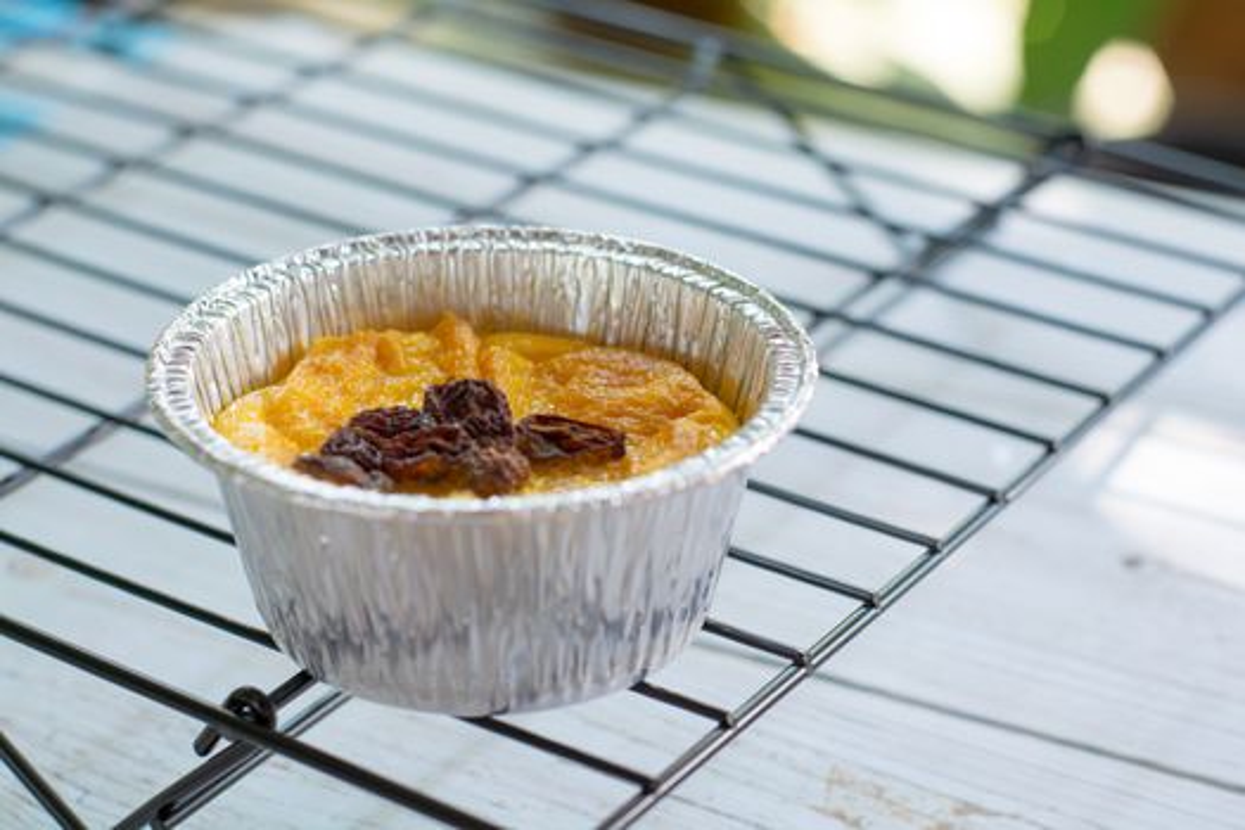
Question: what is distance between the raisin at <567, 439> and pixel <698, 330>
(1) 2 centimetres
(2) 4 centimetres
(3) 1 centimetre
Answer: (2) 4 centimetres

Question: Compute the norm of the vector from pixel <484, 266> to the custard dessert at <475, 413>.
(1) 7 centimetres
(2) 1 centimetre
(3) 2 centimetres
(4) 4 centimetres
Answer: (4) 4 centimetres

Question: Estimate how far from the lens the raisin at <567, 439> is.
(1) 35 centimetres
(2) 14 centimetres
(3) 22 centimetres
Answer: (1) 35 centimetres

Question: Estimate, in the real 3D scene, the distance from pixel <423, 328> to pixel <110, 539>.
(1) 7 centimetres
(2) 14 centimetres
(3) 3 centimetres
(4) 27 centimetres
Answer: (1) 7 centimetres

